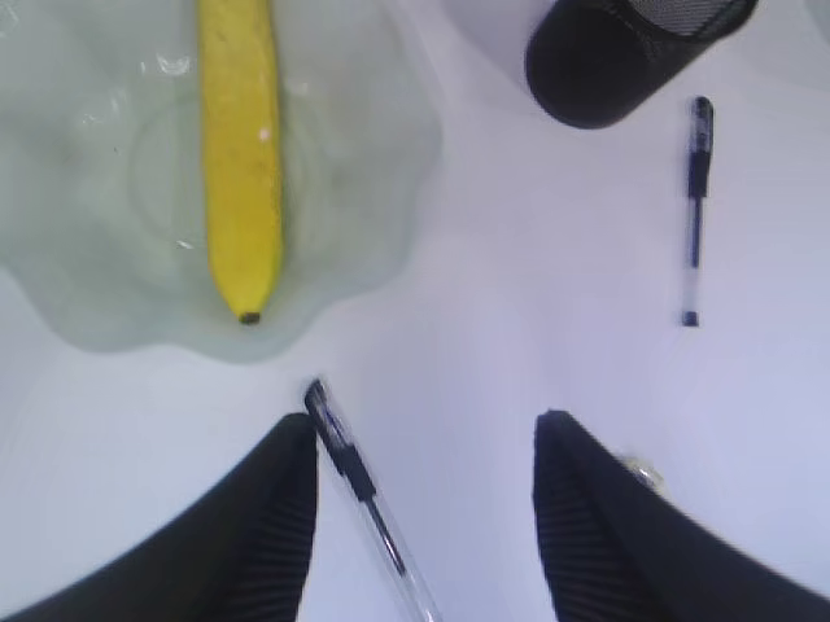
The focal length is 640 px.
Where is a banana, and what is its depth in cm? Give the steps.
Position in the image: (237, 52)
Edge pixels: (202, 162), (279, 160)
Size in pixels = √((279 - 202)² + (162 - 160)²) = 77 px
Actual size ≈ 3.7 cm
Depth = focal length × actual size / size in pixels = 640 × 3.7 / 77 = 30.8 cm
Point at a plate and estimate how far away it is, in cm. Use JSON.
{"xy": [101, 226], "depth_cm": 33.5}
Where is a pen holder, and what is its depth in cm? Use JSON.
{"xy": [601, 55], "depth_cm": 32.4}
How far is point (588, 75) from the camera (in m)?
0.343
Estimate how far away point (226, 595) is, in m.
0.068
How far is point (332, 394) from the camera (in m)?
0.345
